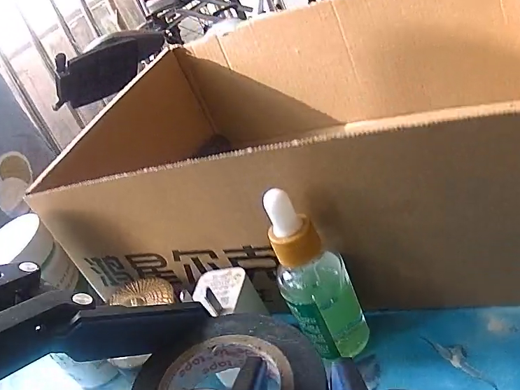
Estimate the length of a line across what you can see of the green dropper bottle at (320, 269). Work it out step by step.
True size ≈ 3.3 cm
Edges: (279, 285), (343, 261)
Size in the image = √((343 − 279)² + (285 − 261)²) = 68 px
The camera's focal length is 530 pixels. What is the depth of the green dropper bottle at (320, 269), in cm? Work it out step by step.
Depth = focal length × true size ÷ size in the image = 530 × 3.3 ÷ 68 = 25.7 cm
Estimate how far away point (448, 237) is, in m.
0.25
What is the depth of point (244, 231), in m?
0.28
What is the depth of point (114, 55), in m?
1.18
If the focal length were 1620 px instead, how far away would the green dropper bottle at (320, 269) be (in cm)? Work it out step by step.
Depth = focal length × true size ÷ size in the image = 1620 × 3.3 ÷ 68 = 78.6 cm
